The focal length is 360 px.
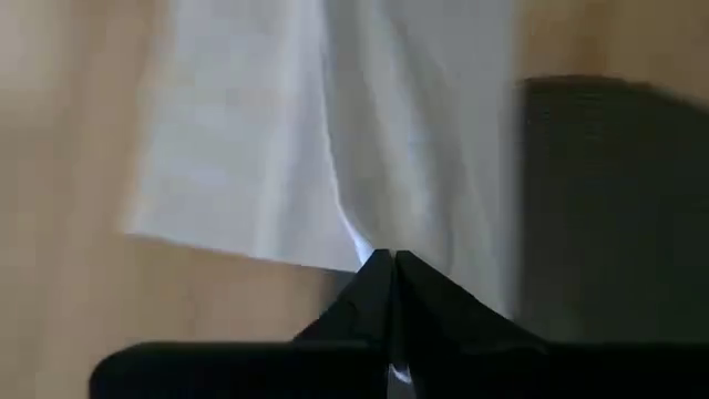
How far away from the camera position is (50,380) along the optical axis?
27.0cm

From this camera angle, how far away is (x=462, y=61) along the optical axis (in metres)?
0.282

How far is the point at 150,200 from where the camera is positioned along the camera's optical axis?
0.279m

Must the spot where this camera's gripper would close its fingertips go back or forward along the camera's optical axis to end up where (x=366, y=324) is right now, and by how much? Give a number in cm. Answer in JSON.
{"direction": "back", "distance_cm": 4.8}

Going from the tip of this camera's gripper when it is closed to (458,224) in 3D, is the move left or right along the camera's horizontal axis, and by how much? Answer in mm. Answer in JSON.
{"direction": "right", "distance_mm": 65}

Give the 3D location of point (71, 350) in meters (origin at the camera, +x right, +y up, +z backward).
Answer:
(-0.219, -0.113, -0.271)

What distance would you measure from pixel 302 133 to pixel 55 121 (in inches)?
7.91

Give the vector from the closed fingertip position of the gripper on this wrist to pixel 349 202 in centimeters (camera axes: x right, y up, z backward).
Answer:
(-1.6, 1.9, -16.0)

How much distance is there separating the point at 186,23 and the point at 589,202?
13.71 inches

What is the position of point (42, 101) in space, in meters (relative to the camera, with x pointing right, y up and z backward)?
(-0.255, 0.082, -0.287)

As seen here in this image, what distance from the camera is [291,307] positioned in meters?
0.270

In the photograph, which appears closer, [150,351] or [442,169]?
[150,351]

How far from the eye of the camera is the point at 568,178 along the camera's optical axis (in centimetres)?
27.2

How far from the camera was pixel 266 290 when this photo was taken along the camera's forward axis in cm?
27.1

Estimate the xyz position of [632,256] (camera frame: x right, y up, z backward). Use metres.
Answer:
(0.206, -0.040, -0.266)

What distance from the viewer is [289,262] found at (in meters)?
0.272

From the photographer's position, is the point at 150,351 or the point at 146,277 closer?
the point at 150,351

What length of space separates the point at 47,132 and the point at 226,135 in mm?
147

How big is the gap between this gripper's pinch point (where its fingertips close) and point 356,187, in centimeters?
16.5

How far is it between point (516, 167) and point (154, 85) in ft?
0.962

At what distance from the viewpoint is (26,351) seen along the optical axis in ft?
0.893

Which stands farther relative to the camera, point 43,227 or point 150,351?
point 43,227

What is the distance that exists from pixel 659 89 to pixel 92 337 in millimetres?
478

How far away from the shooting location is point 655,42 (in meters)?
0.278

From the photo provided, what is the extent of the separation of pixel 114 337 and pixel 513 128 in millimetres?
346
